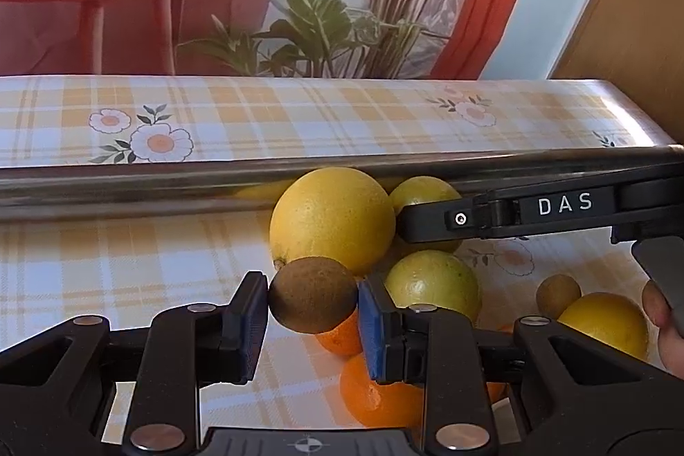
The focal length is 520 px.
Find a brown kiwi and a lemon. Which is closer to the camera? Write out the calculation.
Brown kiwi: at (313, 295), depth ≈ 14.2 cm
Lemon: at (336, 214), depth ≈ 22.8 cm
Comparison: 14.2 < 22.8
Answer: brown kiwi
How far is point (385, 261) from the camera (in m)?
0.244
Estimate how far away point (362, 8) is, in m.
0.697
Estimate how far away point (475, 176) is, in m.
0.325
